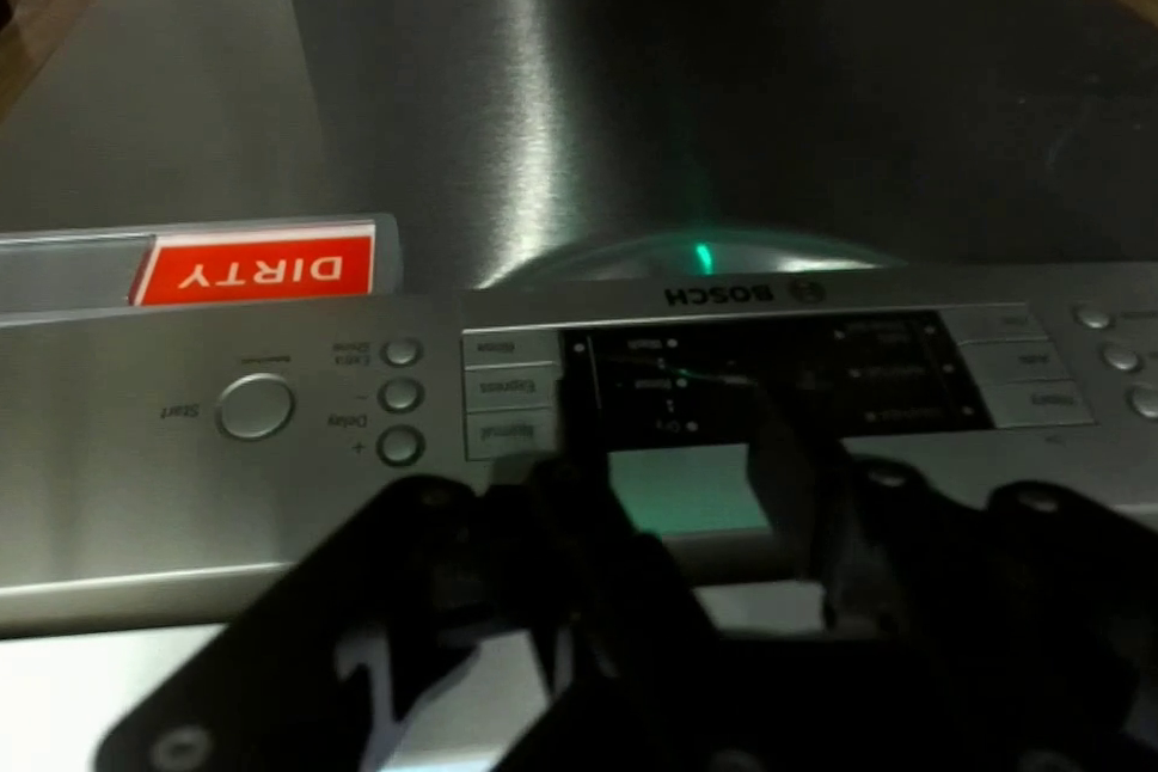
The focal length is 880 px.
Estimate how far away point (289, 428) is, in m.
0.242
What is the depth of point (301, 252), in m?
0.302
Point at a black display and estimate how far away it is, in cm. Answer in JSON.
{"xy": [700, 359], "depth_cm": 25.8}
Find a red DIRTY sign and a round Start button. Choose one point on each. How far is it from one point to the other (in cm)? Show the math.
Red DIRTY sign: pixel (258, 269), depth ≈ 29.5 cm
Round Start button: pixel (255, 405), depth ≈ 24.6 cm
Offset across the image ≈ 4.4 cm
Depth offset = 29.5 - 24.6 = 4.9 cm
Straight-line distance = sqrt(offset across the image^2 + depth offset^2) = sqrt(4.4^2 + 4.9^2) = 6.6 cm
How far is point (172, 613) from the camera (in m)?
0.221
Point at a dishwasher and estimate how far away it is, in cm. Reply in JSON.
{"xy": [44, 485], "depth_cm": 23.2}
